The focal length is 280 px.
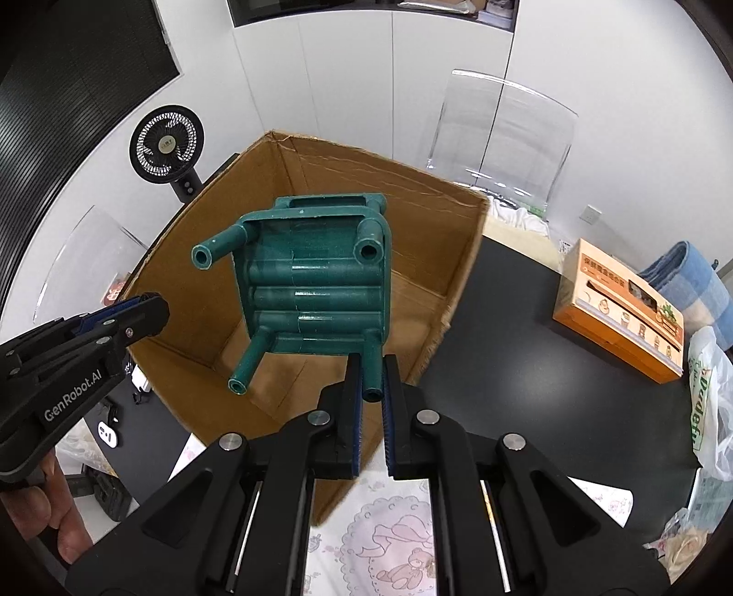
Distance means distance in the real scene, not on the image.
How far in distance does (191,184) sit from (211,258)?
0.891m

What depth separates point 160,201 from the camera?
1089 mm

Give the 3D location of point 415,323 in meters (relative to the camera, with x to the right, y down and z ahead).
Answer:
(0.068, 0.047, 0.401)

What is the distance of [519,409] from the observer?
348mm

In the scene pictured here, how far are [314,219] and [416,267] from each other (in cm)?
31.6

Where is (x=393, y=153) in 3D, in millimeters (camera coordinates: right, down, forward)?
(125, -680, 1281)

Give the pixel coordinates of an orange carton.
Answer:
(623, 312)

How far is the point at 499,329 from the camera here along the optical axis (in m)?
0.404

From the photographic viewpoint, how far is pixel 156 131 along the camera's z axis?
1.720 ft

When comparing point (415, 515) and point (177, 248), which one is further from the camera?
point (415, 515)

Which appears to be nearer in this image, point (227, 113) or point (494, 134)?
point (494, 134)

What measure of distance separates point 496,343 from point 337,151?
346mm

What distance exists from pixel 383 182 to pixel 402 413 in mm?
270

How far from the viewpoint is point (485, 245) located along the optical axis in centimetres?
47.1

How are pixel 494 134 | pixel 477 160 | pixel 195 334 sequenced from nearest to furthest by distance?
pixel 195 334
pixel 494 134
pixel 477 160

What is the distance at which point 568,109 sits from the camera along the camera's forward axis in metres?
0.556

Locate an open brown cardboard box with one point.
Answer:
(463, 257)

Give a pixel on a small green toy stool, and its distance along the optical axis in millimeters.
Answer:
(316,294), 118 millimeters

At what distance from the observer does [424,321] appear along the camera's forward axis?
0.402 m

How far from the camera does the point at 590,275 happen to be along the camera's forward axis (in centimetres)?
35.7
